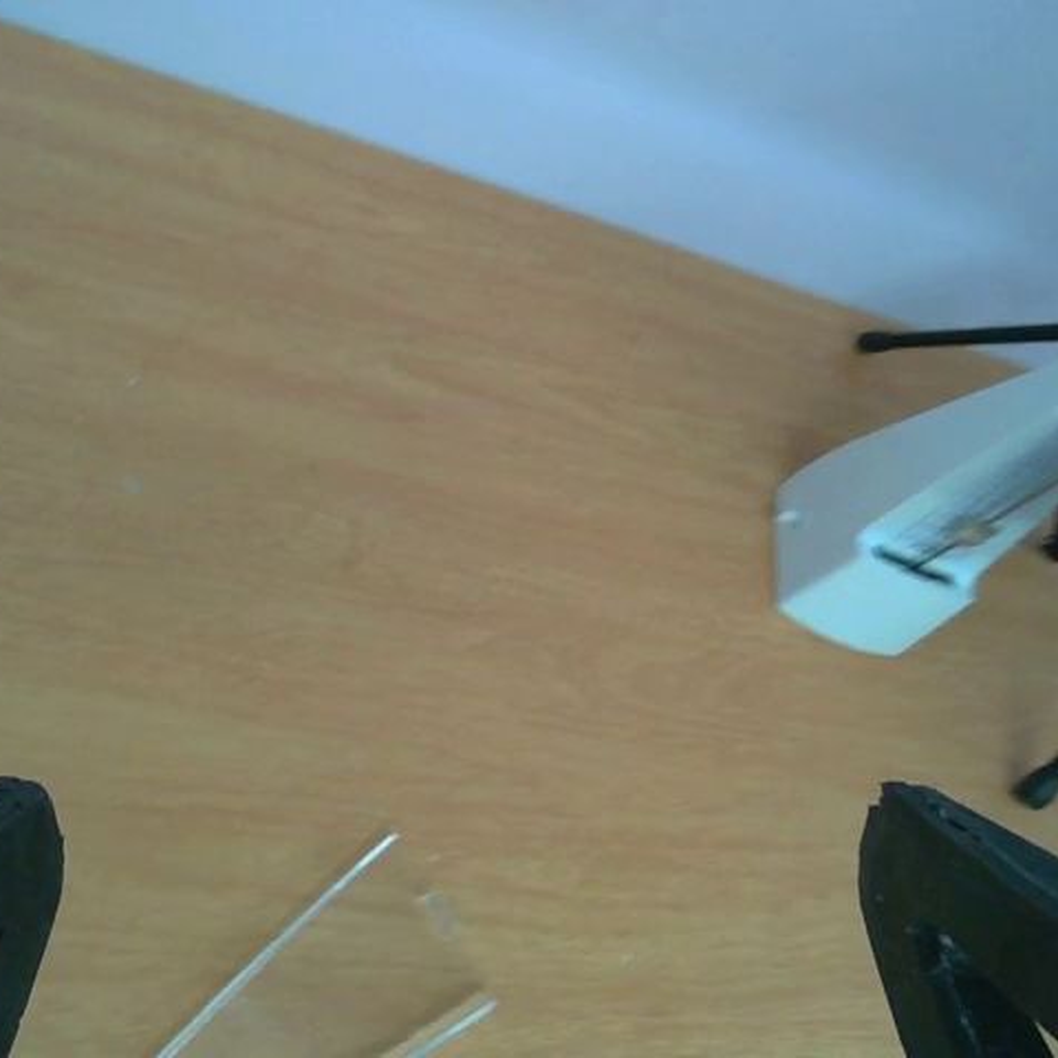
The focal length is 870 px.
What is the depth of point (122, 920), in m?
0.325
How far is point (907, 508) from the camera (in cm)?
46.4
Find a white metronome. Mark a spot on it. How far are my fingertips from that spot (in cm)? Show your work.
Where the fingertips would meet: at (459, 828), depth ~ 9.5 cm
White metronome: at (889, 527), depth ~ 47.5 cm
Ahead = object depth - fingertip depth = 47.5 - 9.5 = 38.0 cm
Right of the fingertips ~ 24.0 cm
Down from the fingertips ~ -3.1 cm
Distance = sqrt(ahead**2 + right**2 + down**2) = sqrt(38.0**2 + 24.0**2 + (-3.1)**2) = 45.1 cm
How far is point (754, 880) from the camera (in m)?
0.429
